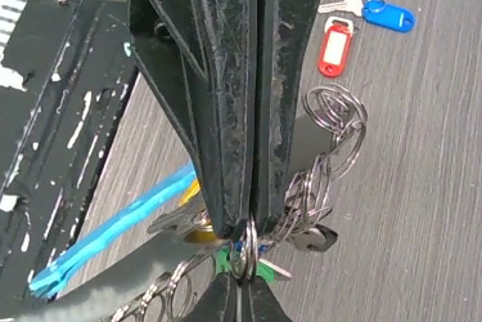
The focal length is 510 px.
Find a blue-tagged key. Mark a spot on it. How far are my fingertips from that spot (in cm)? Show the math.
Where the fingertips would meet: pixel (238, 285), depth: about 14.9 cm
Blue-tagged key: pixel (379, 13), depth: about 44.8 cm
Forward = object depth - fingertip depth = 44.8 - 14.9 = 29.9 cm
Right of the fingertips: about 12.1 cm
Down from the fingertips: about -20.6 cm
Total distance = sqrt(forward^2 + right^2 + down^2) = sqrt(29.9^2 + 12.1^2 + (-20.6)^2) = 38.3 cm
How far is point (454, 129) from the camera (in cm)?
43.4
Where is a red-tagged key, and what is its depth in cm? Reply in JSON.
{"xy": [337, 28], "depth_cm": 43.6}
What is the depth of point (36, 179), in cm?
38.2
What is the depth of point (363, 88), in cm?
43.3
